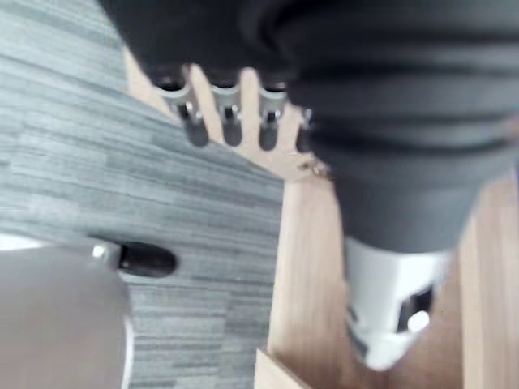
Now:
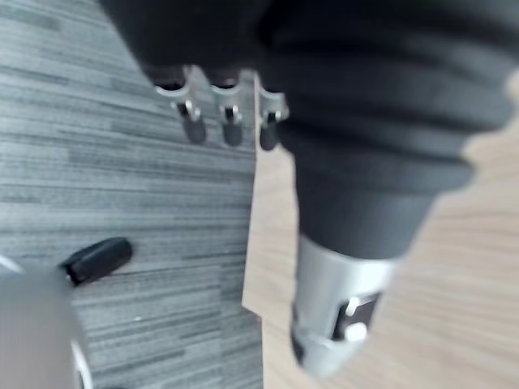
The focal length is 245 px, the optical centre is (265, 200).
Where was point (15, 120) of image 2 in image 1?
[67, 122]
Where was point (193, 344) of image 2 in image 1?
[186, 377]
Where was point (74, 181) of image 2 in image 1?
[106, 185]
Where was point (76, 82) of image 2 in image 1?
[128, 97]
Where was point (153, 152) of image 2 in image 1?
[184, 168]
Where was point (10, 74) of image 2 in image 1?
[72, 82]
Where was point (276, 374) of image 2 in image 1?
out of view
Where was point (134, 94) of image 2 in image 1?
hidden
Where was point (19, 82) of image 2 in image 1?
[78, 90]
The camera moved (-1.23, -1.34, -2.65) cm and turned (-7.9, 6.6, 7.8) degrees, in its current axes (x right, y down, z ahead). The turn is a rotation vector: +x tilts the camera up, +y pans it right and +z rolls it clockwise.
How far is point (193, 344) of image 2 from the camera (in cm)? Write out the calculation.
Match in image 1: (186, 377)
Lens distortion: small
Corrected for the turn = (186, 377) rotated by (7.9, -6.6, -7.8) degrees = (184, 345)
Parallax in x = 184 - 193 = -9 px, too small to triangulate
Estimated depth ≈ 59.2 cm
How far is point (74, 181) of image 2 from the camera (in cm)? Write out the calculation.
Match in image 1: (106, 185)
Lens distortion: small
Corrected for the turn = (106, 185) rotated by (7.9, -6.6, -7.8) degrees = (57, 174)
Parallax in x = 57 - 74 = -17 px
Pixels from centre = 57 - 265 = -208 px
Depth = (focal length × move right - pixels from centre × move ahead) / parallax = (245 × (-1.23) - (-208) × (-2.65)) / (-17) = (-301.35 - 551.2) / (-17) = -852.55 / (-17) = 50.1 cm
